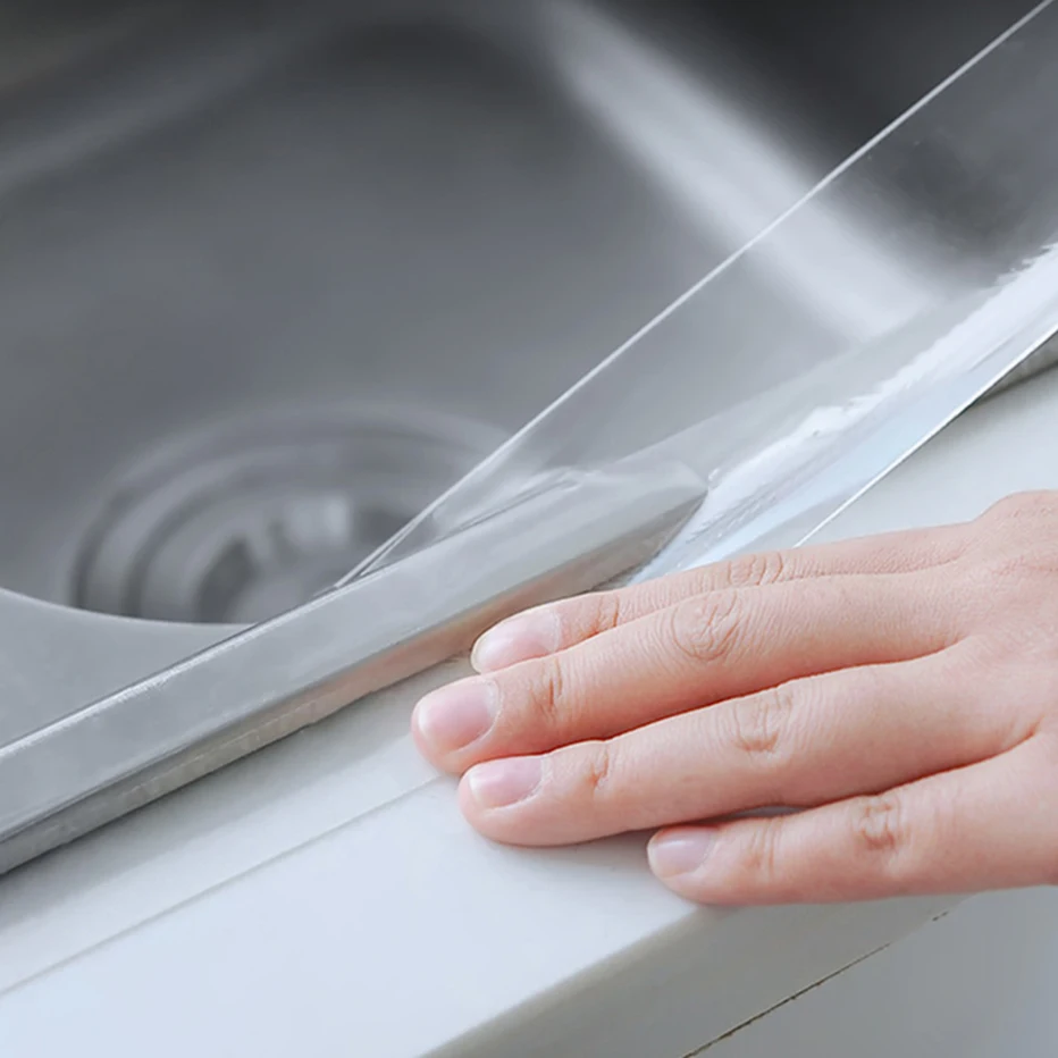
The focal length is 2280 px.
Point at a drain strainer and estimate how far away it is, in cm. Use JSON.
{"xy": [266, 513], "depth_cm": 48.7}
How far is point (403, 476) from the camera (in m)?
0.494
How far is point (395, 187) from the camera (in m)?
0.535
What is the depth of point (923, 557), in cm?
32.4
